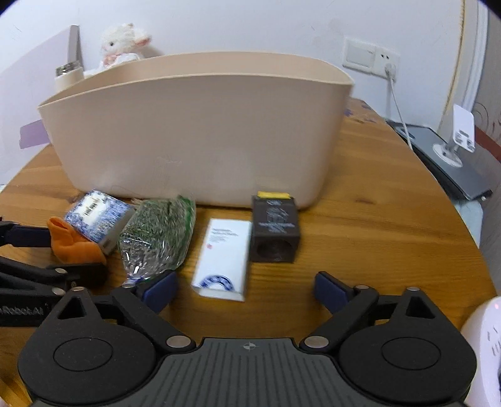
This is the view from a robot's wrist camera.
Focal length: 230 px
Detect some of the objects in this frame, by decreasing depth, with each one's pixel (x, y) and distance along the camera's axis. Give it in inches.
1. white plastic object: [358, 55], 18.2 in
2. white wall socket: [366, 58], 18.2 in
3. white plastic object: [383, 56], 17.6 in
4. white plush toy: [122, 43], 15.4 in
5. blue and white box: [100, 217], 6.7 in
6. green plastic-wrapped package: [156, 239], 6.0 in
7. black box: [275, 235], 5.9 in
8. white box: [220, 272], 5.8 in
9. beige plastic bin: [221, 128], 5.6 in

